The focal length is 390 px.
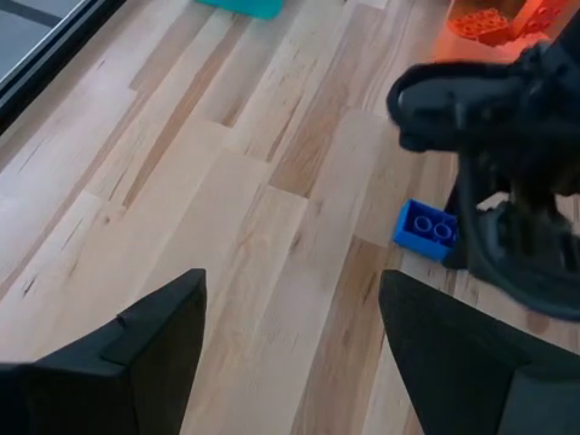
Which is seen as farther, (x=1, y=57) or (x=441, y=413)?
(x=1, y=57)

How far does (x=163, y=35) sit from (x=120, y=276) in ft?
0.894

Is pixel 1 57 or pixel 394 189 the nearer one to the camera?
pixel 394 189

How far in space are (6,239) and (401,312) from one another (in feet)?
1.013

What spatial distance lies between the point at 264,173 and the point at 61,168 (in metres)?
0.173

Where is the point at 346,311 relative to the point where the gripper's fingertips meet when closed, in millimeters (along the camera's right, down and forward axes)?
(38, 49, 183)

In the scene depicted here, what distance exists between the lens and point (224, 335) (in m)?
0.273

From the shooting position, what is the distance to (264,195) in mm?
333

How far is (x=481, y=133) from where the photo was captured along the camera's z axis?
207mm

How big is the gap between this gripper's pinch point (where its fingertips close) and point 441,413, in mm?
45

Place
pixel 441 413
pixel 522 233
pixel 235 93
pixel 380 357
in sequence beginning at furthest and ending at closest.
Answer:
pixel 235 93 → pixel 380 357 → pixel 522 233 → pixel 441 413

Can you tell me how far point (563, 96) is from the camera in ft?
0.650

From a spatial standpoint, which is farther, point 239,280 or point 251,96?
point 251,96

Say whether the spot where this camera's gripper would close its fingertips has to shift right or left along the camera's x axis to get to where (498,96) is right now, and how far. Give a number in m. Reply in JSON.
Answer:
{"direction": "right", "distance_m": 0.103}

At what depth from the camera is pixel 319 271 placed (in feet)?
1.003

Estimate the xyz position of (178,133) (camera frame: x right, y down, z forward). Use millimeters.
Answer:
(-103, -77, 353)

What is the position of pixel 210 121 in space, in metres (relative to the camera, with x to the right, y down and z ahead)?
(-0.075, -0.090, 0.364)

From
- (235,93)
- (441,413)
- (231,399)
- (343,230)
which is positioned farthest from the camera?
(235,93)

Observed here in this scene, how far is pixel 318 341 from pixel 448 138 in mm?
160

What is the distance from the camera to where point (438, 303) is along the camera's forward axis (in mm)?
86

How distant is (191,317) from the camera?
85 millimetres

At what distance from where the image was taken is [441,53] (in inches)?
15.07

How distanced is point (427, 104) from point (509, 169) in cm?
5.8

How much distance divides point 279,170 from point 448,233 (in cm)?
14.7

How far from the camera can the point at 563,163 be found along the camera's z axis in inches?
8.15

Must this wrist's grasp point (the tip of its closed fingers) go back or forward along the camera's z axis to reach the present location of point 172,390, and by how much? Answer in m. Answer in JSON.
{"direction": "back", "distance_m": 0.036}

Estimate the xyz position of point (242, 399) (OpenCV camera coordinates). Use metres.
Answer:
(-0.032, 0.120, 0.255)
